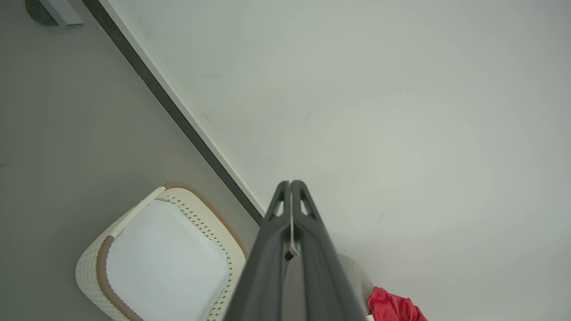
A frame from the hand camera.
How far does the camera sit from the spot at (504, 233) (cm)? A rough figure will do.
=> 68 cm
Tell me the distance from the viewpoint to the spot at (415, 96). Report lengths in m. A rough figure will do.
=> 0.51 m
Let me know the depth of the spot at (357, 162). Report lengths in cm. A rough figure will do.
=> 64 cm
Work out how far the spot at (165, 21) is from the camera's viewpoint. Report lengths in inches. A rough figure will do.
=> 20 in
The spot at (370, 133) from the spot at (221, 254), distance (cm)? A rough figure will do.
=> 49 cm
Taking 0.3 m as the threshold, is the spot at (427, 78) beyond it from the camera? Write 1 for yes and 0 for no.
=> 1
